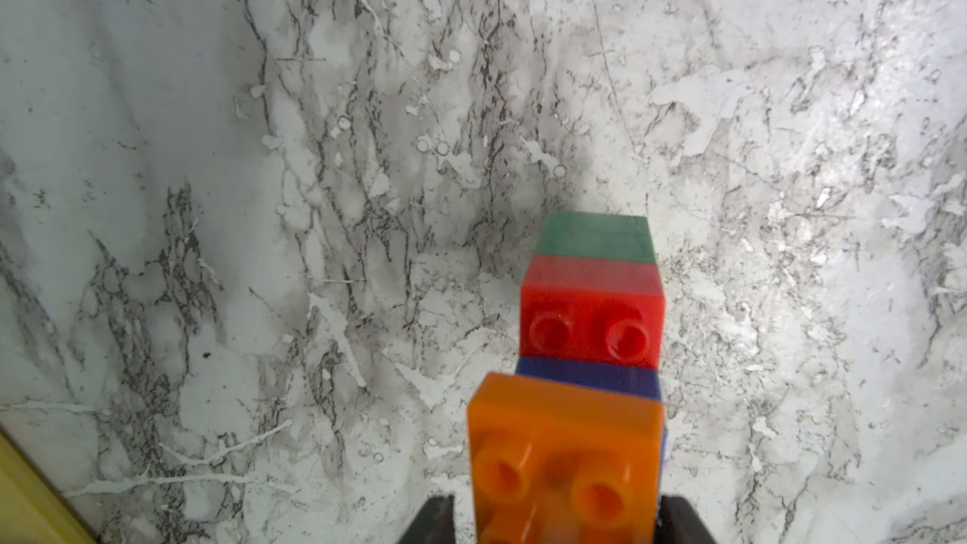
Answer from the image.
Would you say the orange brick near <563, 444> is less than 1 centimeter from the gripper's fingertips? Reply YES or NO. NO.
